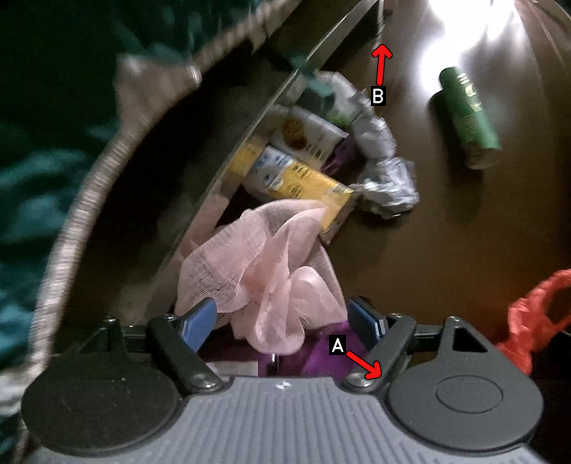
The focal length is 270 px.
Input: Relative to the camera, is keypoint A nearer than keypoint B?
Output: Yes.
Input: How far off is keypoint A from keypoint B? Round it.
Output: Close to 41 centimetres.
